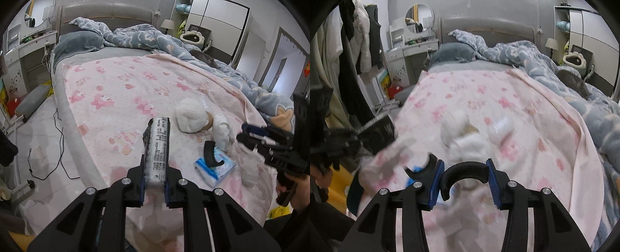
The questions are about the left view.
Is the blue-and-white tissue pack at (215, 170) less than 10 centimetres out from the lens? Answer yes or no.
no
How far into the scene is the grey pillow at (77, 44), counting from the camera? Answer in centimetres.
The grey pillow at (77, 44) is at a depth of 55.8 centimetres.
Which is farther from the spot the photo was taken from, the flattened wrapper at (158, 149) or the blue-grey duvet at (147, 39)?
Of the flattened wrapper at (158, 149) and the blue-grey duvet at (147, 39), the one farther from the camera is the blue-grey duvet.
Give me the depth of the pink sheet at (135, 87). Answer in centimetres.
Seen from the camera, the pink sheet at (135, 87) lies at a depth of 32.6 centimetres.
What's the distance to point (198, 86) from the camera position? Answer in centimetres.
The z-distance from the camera to point (198, 86) is 39.4 centimetres.
